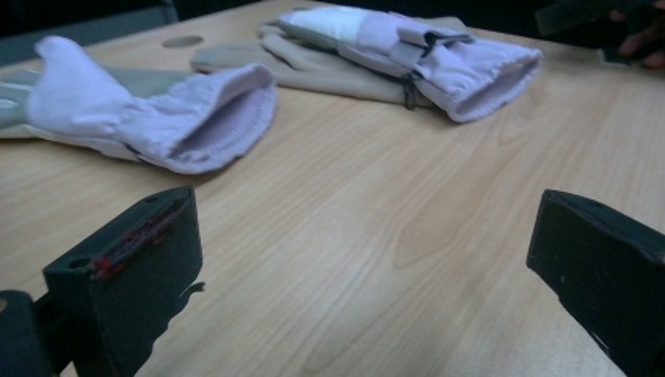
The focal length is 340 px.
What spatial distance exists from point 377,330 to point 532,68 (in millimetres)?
249

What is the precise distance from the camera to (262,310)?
14.0 centimetres

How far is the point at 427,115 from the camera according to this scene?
0.851ft

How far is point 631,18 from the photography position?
12.49 inches

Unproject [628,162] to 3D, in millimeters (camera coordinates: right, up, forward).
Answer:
(182, 16, 208)

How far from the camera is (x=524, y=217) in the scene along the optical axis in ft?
0.57

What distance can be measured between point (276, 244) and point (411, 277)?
6.5 cm

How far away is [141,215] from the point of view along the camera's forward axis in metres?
0.07

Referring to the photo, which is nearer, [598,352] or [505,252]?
[598,352]

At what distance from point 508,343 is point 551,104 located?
0.22 m

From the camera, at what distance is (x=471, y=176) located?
202 millimetres

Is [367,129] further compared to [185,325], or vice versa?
[367,129]

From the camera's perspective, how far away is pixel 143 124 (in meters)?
0.20

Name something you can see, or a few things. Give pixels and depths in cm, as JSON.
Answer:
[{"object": "lilac-and-grey glove", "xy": [159, 118], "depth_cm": 20.2}, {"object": "lilac-and-white glove", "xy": [439, 65], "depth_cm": 24.7}]

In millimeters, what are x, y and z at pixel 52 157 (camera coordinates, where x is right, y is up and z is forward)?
(-192, 21, 231)

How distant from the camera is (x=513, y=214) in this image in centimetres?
17.7

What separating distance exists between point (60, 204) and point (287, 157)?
13.3 centimetres
